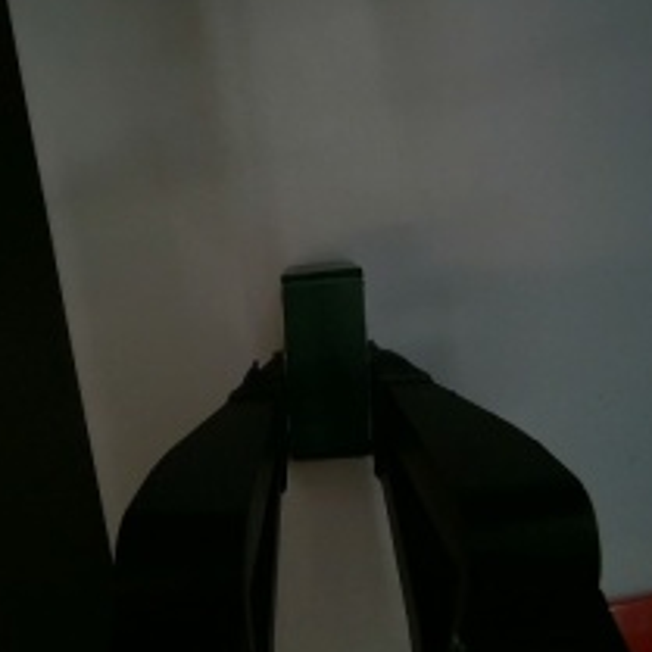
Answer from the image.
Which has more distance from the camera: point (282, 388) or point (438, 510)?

My answer is point (282, 388).

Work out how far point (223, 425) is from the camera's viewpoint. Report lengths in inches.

3.9 in, roughly.

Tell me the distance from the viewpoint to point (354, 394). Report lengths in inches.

Depth: 5.3 in.

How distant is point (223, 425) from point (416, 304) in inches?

It's about 3.3 in.

